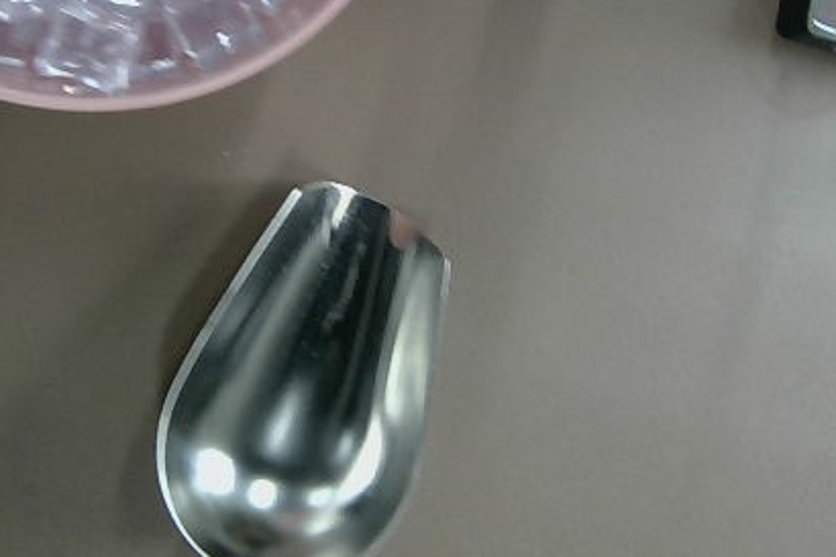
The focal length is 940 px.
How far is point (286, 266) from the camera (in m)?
0.375
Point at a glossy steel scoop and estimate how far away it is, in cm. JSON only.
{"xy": [308, 404], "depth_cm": 36.0}
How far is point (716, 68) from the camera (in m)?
0.469
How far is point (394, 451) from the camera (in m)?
0.369
